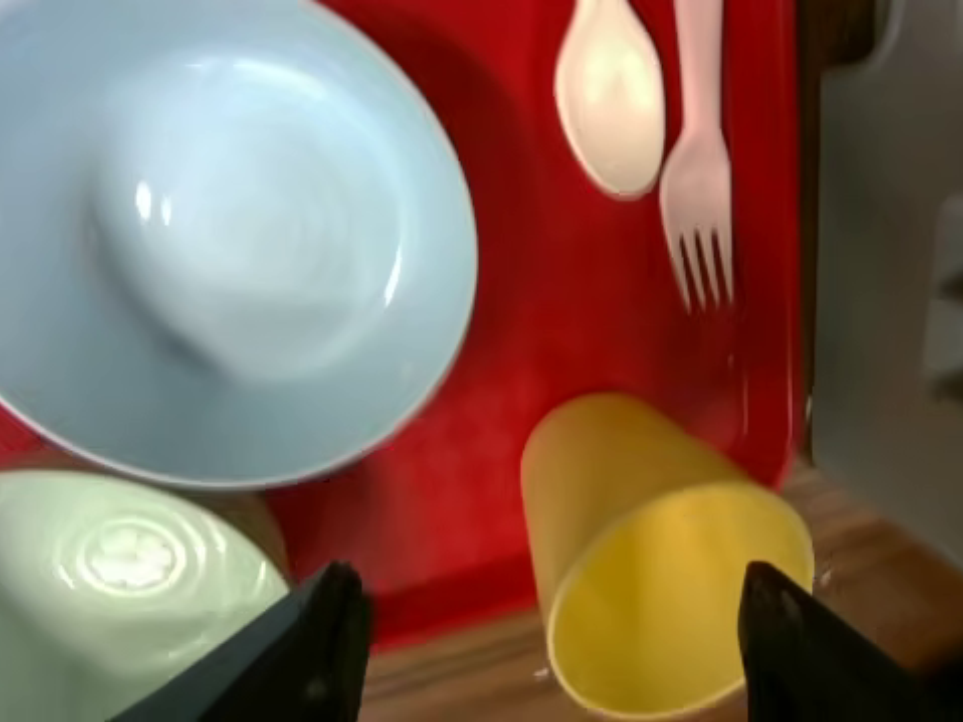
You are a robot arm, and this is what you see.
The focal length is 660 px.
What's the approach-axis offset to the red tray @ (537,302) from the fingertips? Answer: 13.2 cm
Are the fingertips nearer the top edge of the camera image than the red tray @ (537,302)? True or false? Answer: False
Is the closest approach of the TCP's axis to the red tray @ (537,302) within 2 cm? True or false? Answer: True
